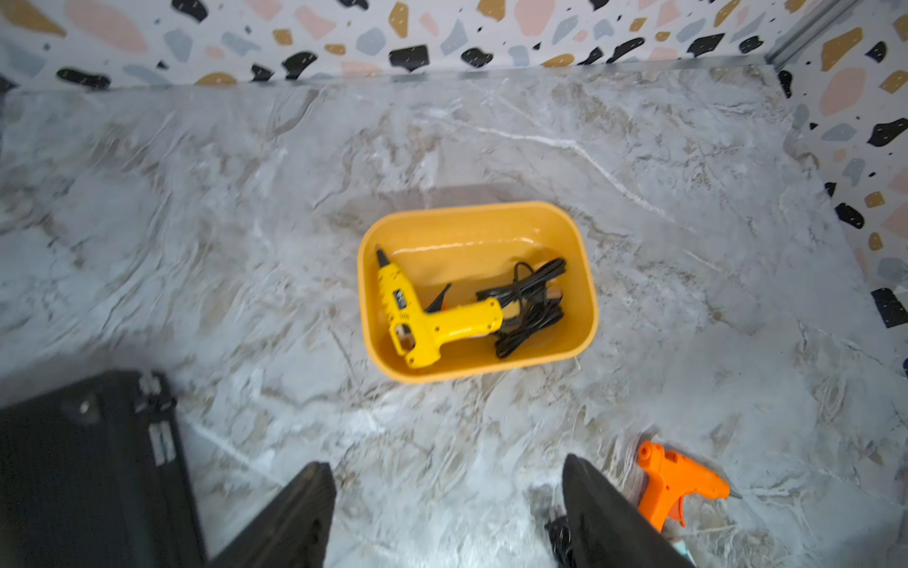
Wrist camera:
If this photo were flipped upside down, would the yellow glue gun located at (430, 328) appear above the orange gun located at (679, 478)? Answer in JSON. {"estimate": "no"}
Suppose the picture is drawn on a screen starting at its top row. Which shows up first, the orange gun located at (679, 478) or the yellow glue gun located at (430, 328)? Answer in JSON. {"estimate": "the yellow glue gun"}
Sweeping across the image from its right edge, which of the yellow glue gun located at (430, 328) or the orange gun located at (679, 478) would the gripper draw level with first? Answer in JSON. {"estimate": "the orange gun"}
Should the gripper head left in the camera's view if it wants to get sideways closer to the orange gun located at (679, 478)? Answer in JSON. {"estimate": "no"}
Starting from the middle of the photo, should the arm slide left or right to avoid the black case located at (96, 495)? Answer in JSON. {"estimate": "right"}
